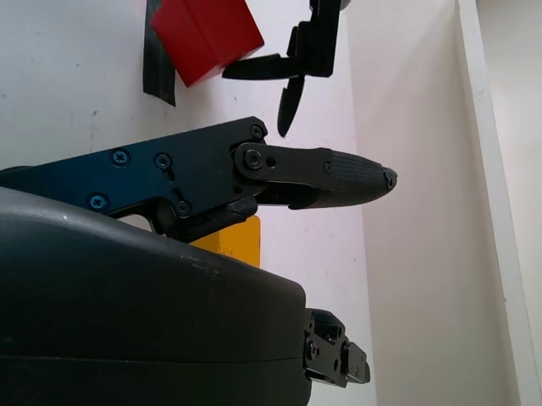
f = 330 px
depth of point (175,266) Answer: 2.5 in
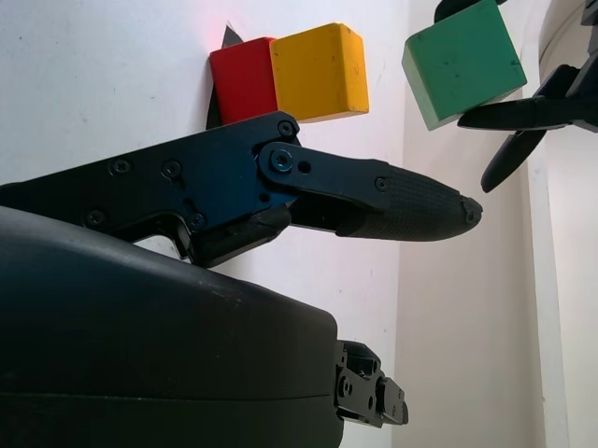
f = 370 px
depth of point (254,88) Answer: 8.7 in
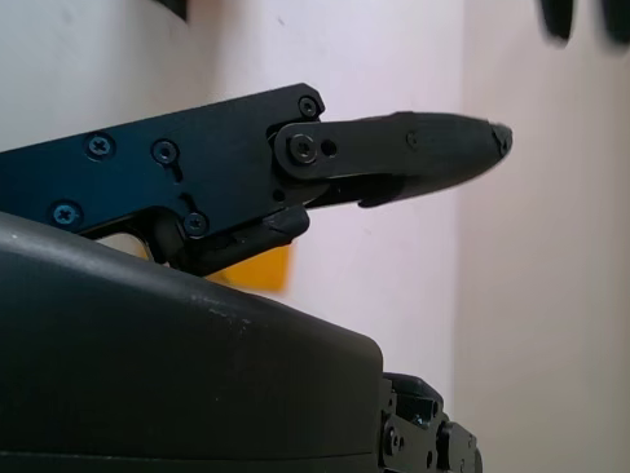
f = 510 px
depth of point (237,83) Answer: 10.5 in
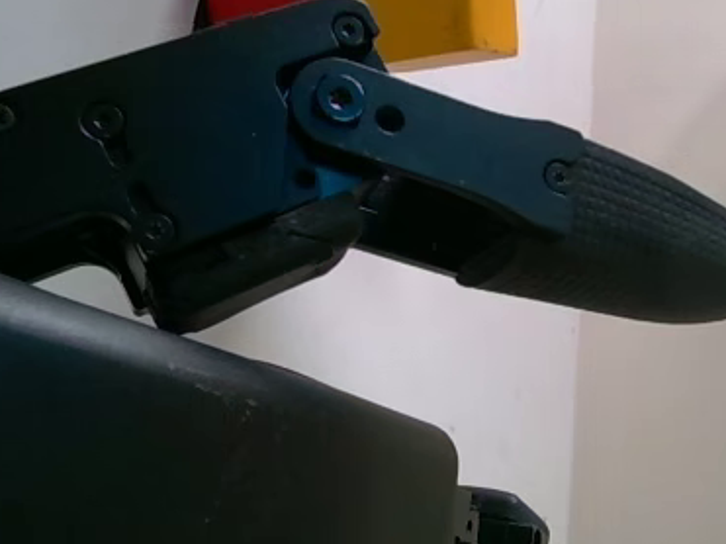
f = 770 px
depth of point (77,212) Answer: 3.1 in
